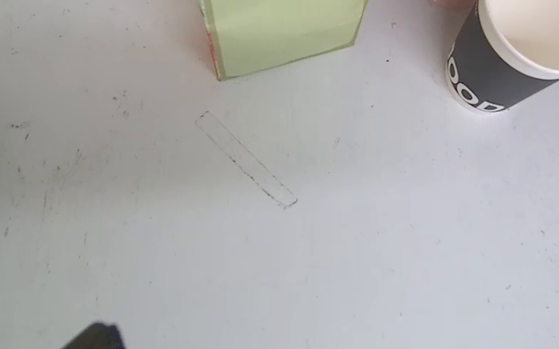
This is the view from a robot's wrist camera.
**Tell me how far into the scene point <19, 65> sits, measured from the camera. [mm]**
366 millimeters

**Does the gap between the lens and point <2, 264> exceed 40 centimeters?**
no

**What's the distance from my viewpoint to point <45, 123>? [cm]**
35.8 centimeters

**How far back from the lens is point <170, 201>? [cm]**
35.0 centimeters

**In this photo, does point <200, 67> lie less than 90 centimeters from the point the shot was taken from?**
yes

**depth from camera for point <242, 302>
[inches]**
13.3 inches

